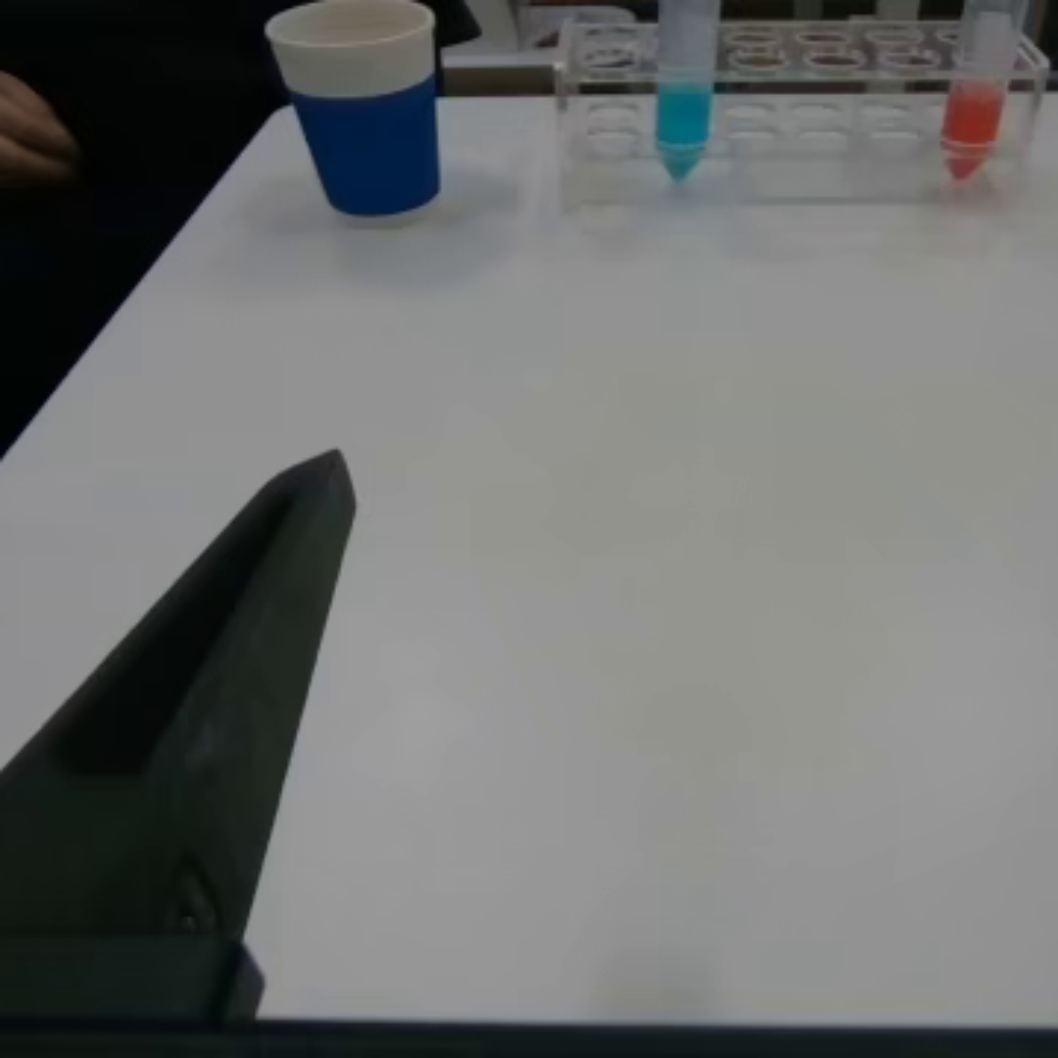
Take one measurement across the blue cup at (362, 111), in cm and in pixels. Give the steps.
True span: about 6.3 cm
Endpoints: (298, 114), (433, 108)
Span in pixels = sqrt((433 - 298)^2 + (114 - 108)^2) = 135 px
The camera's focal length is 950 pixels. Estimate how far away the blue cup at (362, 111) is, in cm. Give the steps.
Depth = focal length * true span / span in pixels = 950 * 6.3 / 135 = 44.3 cm
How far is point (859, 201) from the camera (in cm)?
50.5
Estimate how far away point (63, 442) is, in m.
0.365
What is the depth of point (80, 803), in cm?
7.6
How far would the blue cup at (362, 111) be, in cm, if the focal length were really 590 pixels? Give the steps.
Depth = focal length * true span / span in pixels = 590 * 6.3 / 135 = 27.5 cm
